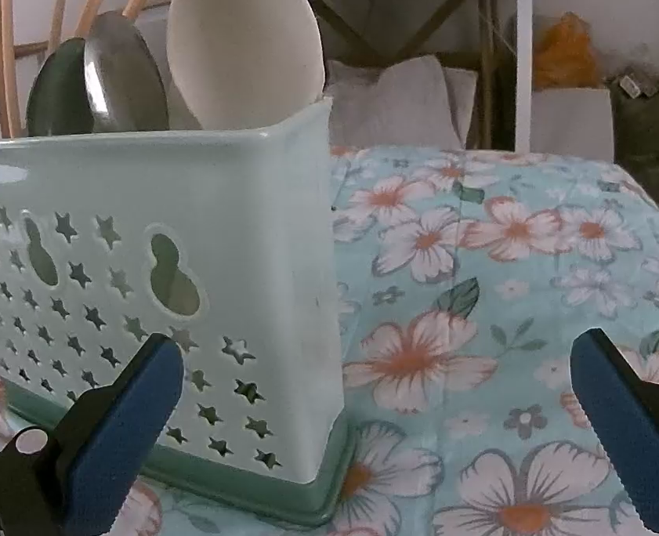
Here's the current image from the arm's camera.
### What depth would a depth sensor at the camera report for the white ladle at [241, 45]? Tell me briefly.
Looks like 12.4 cm.

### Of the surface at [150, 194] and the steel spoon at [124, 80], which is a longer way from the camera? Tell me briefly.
Looks like the steel spoon at [124, 80].

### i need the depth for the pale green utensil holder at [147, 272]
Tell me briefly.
That's 12.3 cm.

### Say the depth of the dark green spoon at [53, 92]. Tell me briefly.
The camera is 12.5 cm from the dark green spoon at [53, 92].

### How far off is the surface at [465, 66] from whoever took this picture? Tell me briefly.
155.9 cm from the camera.

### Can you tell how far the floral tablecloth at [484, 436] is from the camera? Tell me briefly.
17.8 cm or so.

